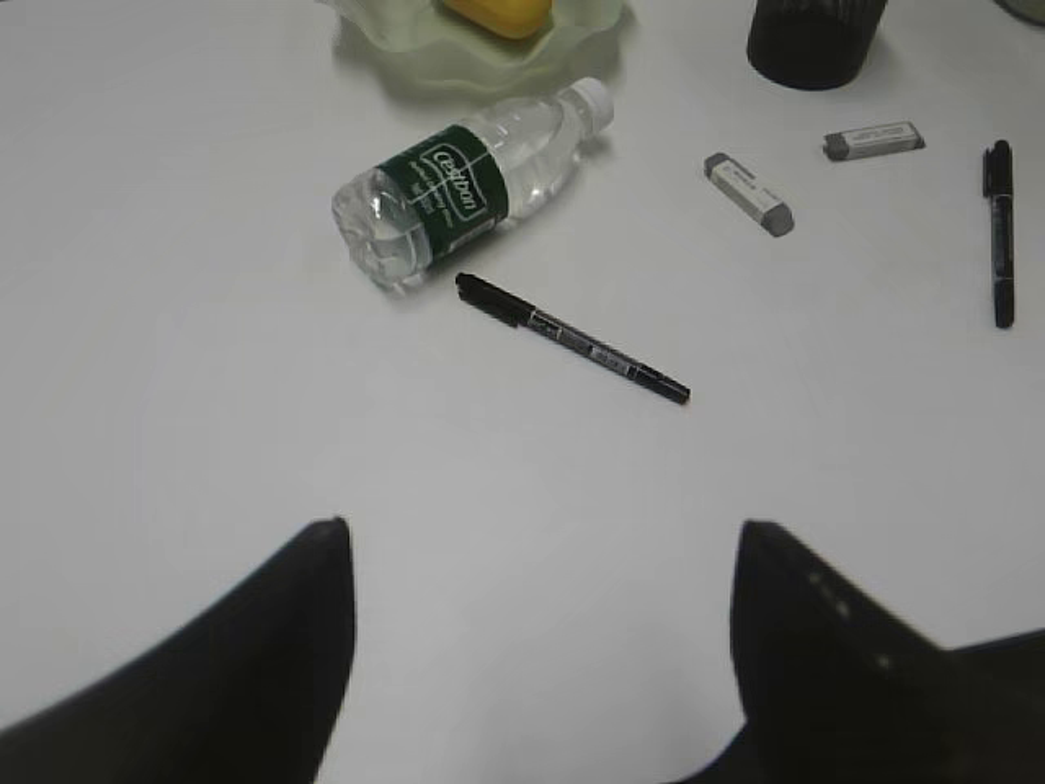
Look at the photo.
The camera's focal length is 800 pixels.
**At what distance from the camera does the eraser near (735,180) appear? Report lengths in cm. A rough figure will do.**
About 47 centimetres

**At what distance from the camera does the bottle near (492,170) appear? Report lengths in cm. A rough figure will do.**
About 43 centimetres

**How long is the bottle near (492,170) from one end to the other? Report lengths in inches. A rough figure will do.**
About 7 inches

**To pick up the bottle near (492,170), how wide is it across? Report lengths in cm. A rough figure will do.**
About 6 centimetres

